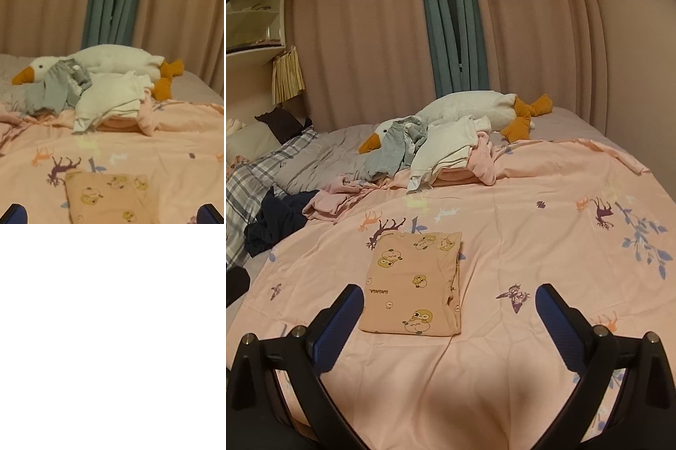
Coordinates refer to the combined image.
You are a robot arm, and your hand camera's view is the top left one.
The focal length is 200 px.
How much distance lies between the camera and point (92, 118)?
0.660 m

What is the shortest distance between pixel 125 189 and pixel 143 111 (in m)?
0.306

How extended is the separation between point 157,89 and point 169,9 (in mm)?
802

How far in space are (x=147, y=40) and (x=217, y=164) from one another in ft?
3.600

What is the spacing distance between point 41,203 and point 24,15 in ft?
4.314

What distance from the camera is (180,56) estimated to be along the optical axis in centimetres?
149.8

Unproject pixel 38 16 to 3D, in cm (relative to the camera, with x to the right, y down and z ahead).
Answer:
(-50.5, -68.8, 125.4)

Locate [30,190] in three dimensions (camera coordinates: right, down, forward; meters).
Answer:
(-0.189, 0.173, 0.411)

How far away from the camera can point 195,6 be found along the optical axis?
52.60 inches

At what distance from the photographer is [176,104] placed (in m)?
0.843

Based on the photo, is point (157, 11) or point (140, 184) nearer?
point (140, 184)

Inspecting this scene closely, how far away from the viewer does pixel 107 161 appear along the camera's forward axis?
0.551 meters

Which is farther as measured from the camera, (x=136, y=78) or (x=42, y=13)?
(x=42, y=13)

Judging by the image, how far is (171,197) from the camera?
1.464ft

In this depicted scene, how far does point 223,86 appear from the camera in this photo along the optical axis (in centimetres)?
166.7

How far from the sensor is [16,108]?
679 millimetres
